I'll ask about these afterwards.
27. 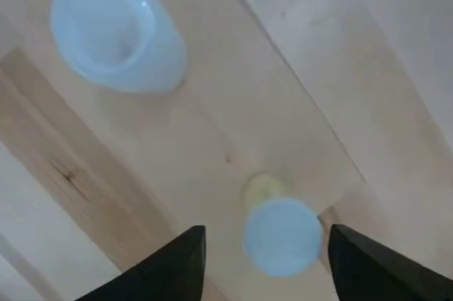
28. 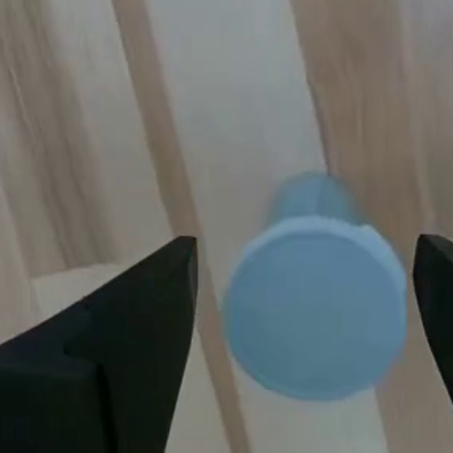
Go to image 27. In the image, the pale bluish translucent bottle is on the left.
